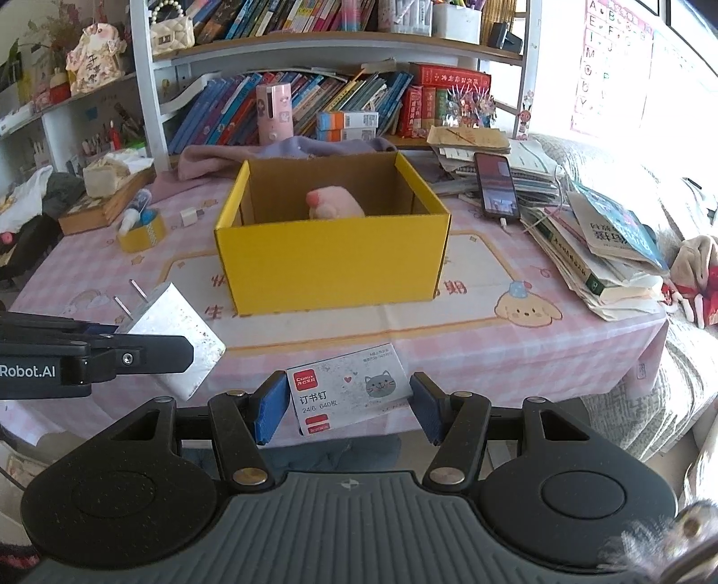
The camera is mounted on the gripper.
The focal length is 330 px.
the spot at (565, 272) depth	444 mm
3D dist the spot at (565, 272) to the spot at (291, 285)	410 mm
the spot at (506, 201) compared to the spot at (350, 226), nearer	the spot at (350, 226)
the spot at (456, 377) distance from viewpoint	366 mm
